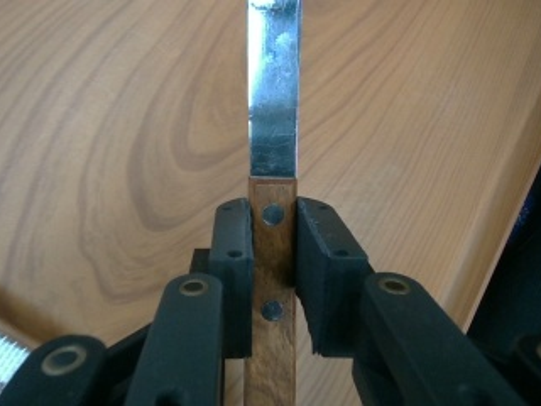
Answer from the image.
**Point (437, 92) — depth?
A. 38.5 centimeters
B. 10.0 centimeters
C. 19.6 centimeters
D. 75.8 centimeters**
C

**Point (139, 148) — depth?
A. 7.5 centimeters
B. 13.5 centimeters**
B

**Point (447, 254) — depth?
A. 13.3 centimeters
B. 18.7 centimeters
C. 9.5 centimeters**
B

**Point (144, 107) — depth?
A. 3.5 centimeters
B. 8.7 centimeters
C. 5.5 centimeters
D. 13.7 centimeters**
D

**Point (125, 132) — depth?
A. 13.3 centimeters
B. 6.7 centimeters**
A

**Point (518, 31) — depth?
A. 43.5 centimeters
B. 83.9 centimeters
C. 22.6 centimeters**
C

